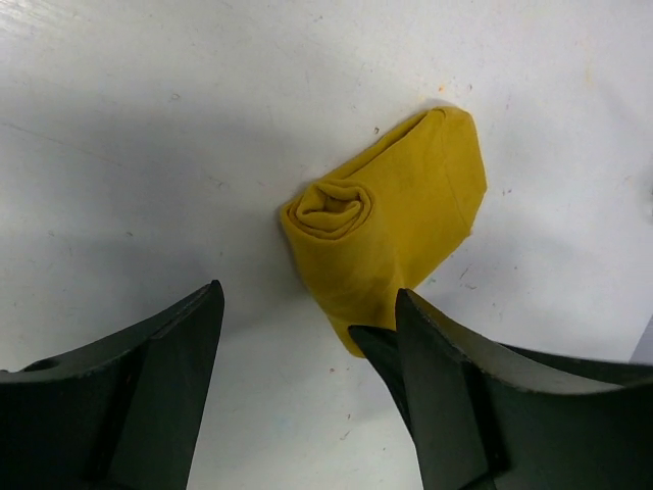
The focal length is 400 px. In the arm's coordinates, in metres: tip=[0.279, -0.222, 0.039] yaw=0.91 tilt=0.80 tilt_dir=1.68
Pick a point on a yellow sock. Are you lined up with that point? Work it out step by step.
Yellow sock: at (370, 229)
Spot straight below the gripper: (269, 267)
Gap right in the picture ≈ 0.032 m
Gap up in the picture ≈ 0.019 m
Picture right, in the arm's axes = (cos(yaw), sin(yaw)) = (cos(0.91), sin(0.91)) = (0.614, 0.790)
Picture up, in the arm's axes = (-sin(yaw), cos(yaw)) = (-0.790, 0.614)
Move = gap right × picture right + gap up × picture up = 0.032 × (0.614, 0.790) + 0.019 × (-0.790, 0.614) = (0.005, 0.037) m
New position = tip + move = (0.279, -0.222) + (0.005, 0.037) = (0.284, -0.185) m
Length of the move = √(0.005² + 0.037²) = 0.037 m
Lined up (within 0.02 m)? 0.037 ≥ 0.02, so no
